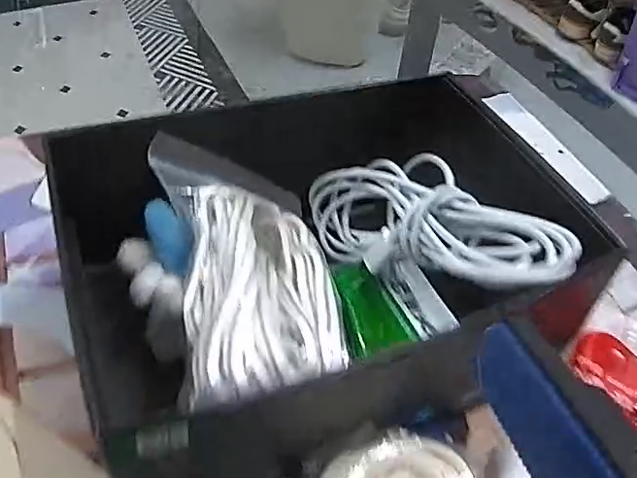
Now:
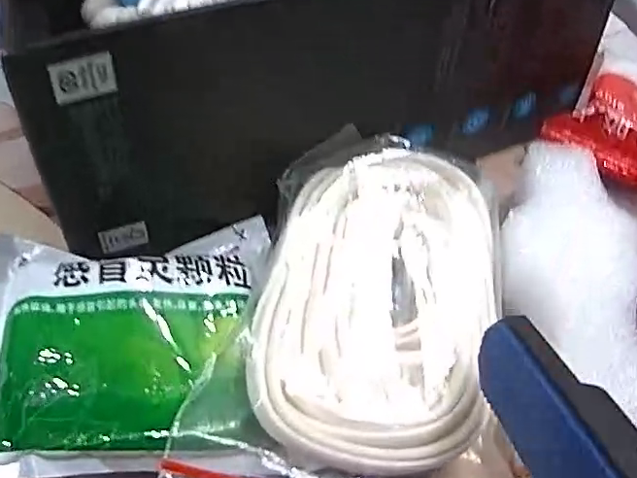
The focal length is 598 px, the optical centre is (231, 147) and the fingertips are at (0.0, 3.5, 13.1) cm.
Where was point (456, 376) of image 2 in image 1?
out of view
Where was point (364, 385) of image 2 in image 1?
out of view
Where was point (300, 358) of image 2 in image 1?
out of view
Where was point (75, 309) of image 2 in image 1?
out of view
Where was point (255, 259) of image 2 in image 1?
out of view
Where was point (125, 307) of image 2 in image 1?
out of view
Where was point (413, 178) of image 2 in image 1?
[414, 467]
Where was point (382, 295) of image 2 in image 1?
out of view
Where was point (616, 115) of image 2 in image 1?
[593, 379]
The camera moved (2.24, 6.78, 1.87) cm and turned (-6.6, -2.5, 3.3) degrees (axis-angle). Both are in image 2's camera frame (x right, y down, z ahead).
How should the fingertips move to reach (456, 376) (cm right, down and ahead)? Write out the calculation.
Same point in image 1: out of view, so can't triangulate
Estimated depth ~ 11.5 cm
Right of the camera ~ 4.8 cm
Down from the camera ~ 4.9 cm
From the fingertips = (right, down, depth) - fingertips = (4.8, 4.9, 11.5) - (0.0, 3.5, 13.1) = (4.8, 1.4, -1.6) cm
Between the fingers? maybe
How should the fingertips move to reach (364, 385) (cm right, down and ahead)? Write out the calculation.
Same point in image 1: out of view, so can't triangulate
Estimated depth ~ 11.2 cm
Right of the camera ~ 2.7 cm
Down from the camera ~ 4.8 cm
From the fingertips = (right, down, depth) - fingertips = (2.7, 4.8, 11.2) - (0.0, 3.5, 13.1) = (2.7, 1.3, -1.9) cm
Between the fingers? maybe
